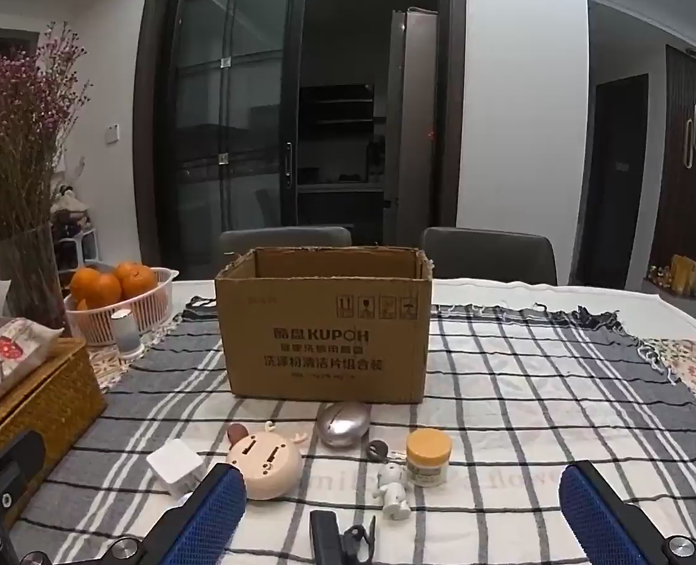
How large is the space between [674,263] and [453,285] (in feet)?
7.921

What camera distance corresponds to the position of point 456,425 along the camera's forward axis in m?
0.382

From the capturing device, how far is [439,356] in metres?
0.528

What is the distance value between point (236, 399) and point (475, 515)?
1.010 feet

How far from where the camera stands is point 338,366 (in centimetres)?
41.2

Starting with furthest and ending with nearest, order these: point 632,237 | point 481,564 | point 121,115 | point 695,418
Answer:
point 632,237 → point 121,115 → point 695,418 → point 481,564

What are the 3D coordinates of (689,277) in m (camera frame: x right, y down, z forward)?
(2.346, -0.172, 1.930)

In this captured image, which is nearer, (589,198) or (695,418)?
(695,418)

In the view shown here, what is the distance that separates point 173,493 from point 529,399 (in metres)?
0.409

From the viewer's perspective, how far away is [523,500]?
0.889 ft

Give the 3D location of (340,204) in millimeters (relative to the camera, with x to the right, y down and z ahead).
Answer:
(-79, -749, 3659)

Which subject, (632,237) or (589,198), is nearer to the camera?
(632,237)

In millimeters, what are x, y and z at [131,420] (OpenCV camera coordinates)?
(-272, 153, 399)

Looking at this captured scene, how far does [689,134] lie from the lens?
1855 millimetres

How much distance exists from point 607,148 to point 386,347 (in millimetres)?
3647

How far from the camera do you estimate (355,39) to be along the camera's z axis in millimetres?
3268

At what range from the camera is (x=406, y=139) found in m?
1.792

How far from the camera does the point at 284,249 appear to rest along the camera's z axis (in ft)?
1.732

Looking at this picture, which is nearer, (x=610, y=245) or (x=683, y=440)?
(x=683, y=440)

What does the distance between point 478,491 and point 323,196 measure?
3533 mm

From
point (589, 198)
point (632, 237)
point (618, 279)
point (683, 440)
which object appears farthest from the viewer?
point (589, 198)

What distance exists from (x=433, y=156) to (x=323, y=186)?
1932 mm

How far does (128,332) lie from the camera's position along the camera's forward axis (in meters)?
0.552
